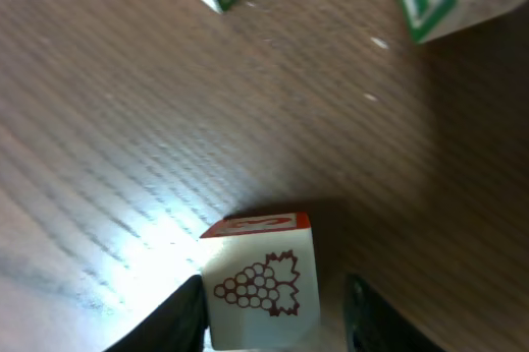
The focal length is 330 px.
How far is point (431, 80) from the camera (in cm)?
10.7
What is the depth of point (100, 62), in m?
0.116
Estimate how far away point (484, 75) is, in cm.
10.6
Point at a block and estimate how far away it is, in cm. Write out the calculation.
Location: (259, 276)
Endpoints: (205, 289), (314, 277)
Size in the image = sqrt((314 - 205)**2 + (289 - 277)**2) = 110 px
True size ~ 2.8 cm
Distance = focal length * true size / size in the image = 330 * 2.8 / 110 = 8.4 cm
